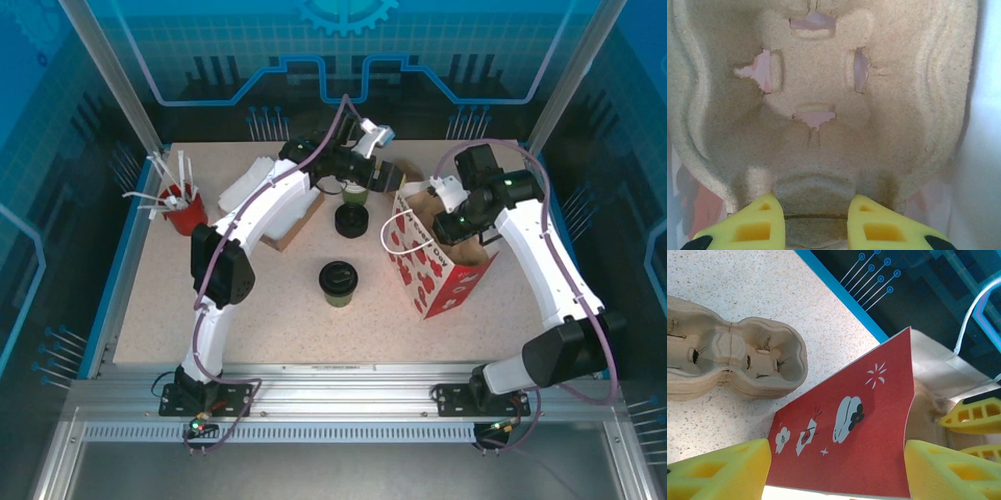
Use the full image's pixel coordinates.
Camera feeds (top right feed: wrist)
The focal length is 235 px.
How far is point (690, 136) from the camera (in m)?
0.085
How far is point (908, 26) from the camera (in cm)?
8.2
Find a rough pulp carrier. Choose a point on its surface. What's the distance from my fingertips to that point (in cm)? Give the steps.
Where the fingertips would meet: pixel (817, 209), depth: about 9.3 cm
Rough pulp carrier: pixel (813, 84), depth: about 11.0 cm
Forward = object depth - fingertip depth = 11.0 - 9.3 = 1.7 cm
Right of the fingertips: about -0.2 cm
Down from the fingertips: about -5.2 cm
Straight-line distance = sqrt(forward^2 + right^2 + down^2) = sqrt(1.7^2 + (-0.2)^2 + (-5.2)^2) = 5.5 cm
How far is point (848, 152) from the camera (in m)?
0.099
